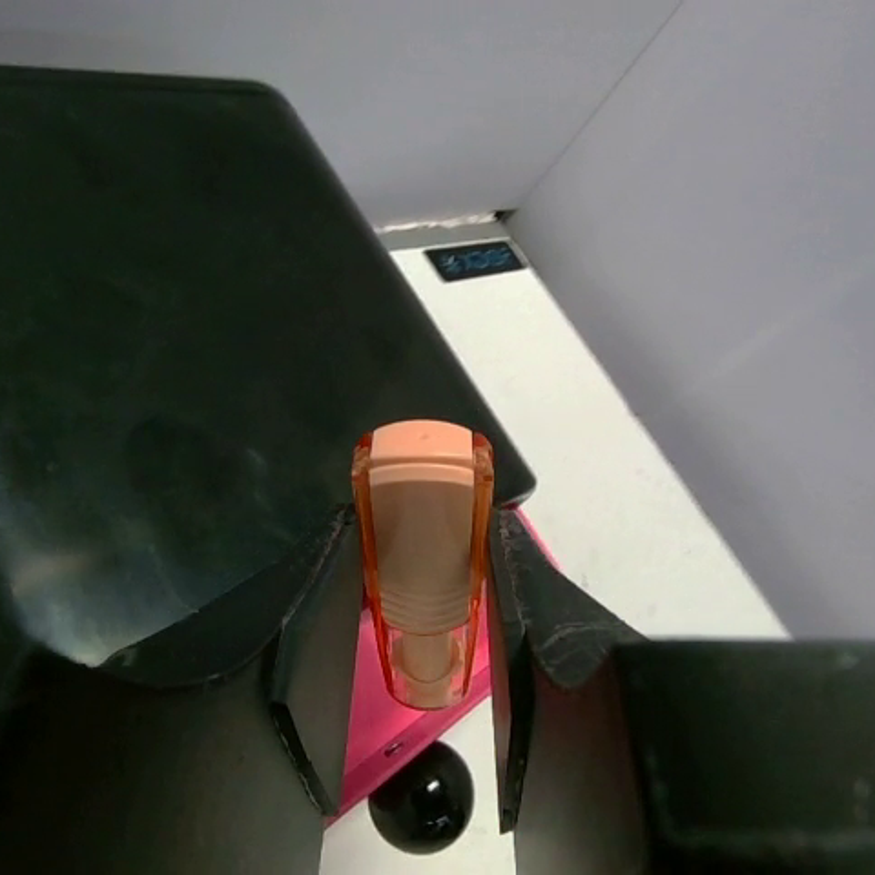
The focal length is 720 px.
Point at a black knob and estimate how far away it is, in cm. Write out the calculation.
Pixel: (422, 810)
Edges: (387, 839), (468, 770)
Span in the image = sqrt((468 - 387)**2 + (839 - 770)**2) = 106 px
Actual span ~ 2.9 cm
Depth = focal length * actual span / span in the image = 720 * 2.9 / 106 = 19.7 cm
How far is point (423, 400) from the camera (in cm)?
23.8
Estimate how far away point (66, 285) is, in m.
0.190
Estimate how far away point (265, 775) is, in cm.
6.7
